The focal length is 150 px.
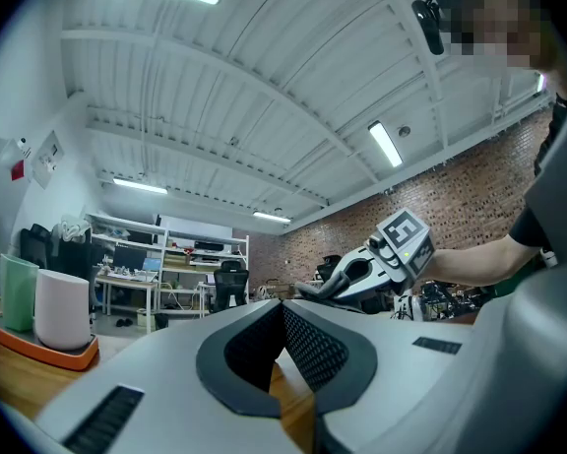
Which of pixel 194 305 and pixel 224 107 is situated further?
pixel 194 305

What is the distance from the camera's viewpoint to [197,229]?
4395 millimetres

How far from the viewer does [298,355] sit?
7.8cm

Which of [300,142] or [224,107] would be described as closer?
[224,107]

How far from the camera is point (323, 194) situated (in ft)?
12.853

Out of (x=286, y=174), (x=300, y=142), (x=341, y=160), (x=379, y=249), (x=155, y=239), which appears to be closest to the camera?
(x=379, y=249)

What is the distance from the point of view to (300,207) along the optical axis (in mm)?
4451

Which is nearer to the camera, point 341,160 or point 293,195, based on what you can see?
point 341,160

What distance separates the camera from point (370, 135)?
6.685ft

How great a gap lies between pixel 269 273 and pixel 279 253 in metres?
0.931

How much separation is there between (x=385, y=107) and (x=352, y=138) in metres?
0.711

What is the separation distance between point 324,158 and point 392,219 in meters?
2.784

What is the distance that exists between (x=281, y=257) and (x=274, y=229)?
1.063 metres

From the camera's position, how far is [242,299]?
203.5cm

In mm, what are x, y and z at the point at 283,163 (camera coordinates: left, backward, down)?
(11, -2749, -1224)

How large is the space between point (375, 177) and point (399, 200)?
722 millimetres

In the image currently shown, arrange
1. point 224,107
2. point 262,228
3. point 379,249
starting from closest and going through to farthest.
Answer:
point 379,249
point 224,107
point 262,228

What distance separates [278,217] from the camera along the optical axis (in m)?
4.410

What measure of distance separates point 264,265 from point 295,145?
4.719 m

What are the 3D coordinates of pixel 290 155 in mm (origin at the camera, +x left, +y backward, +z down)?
(-132, -2537, -1307)

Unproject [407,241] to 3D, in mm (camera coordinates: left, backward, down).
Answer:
(-179, -179, 22)

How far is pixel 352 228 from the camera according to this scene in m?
3.489

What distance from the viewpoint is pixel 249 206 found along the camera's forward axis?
13.871 feet
